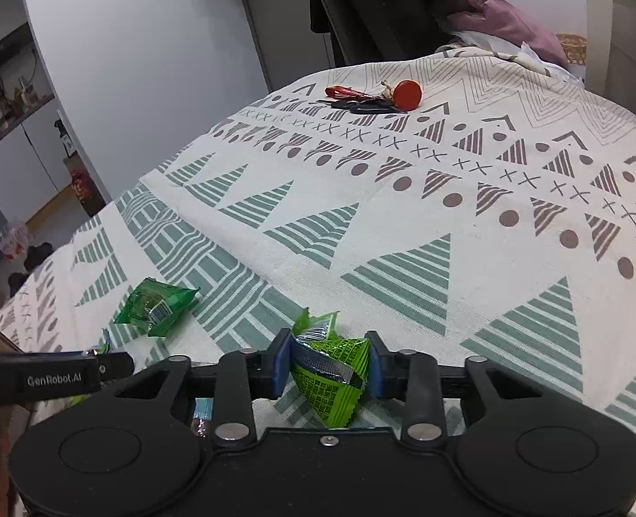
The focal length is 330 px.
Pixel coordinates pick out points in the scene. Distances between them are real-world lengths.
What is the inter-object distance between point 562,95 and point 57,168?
2.734 metres

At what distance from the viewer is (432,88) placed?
392mm

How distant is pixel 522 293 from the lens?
0.516 ft

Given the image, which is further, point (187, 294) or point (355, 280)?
point (187, 294)

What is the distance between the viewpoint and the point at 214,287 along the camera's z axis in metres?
0.236

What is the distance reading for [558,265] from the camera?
0.526 ft

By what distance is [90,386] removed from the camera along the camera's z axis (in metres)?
0.129

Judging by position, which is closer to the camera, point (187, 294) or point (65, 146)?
point (187, 294)

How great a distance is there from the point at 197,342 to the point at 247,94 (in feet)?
5.034

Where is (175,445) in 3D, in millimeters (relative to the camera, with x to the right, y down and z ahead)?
(-27, 34, 49)

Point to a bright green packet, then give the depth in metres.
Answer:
[333,371], 0.117 metres

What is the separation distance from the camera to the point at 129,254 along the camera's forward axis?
1.009 ft

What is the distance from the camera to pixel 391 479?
0.146ft

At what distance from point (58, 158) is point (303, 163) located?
8.074 feet

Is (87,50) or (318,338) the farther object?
(87,50)

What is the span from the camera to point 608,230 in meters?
0.163

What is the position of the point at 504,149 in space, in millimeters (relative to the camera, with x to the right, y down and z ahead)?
(176, -104, 263)

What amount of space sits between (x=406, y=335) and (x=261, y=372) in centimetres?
9.2

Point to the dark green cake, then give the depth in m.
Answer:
(156, 305), 0.205 m
